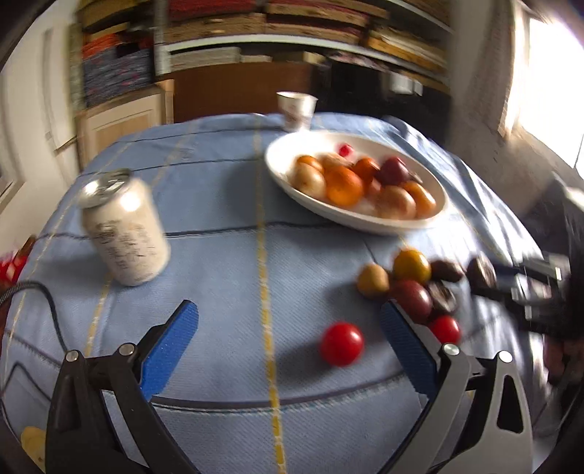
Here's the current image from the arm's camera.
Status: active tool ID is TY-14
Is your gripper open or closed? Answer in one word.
Open
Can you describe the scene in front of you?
I'm looking at a table covered with a striped cloth, with a white bowl of round, fruit-like items on it and more small round items lying beside the bowl. A can stands tilted in my view on the left, and a small cup is near the back. Behind the table are stacked items on shelves, and a gripper reaches in from the bottom of the view.
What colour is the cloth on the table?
The cloth is blue-grey with yellowish stripes.
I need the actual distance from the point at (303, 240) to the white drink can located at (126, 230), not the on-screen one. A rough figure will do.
~16 cm
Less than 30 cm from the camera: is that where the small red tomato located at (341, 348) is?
Yes
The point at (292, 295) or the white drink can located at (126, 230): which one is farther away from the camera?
The point at (292, 295)
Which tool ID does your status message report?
It's TY-14.
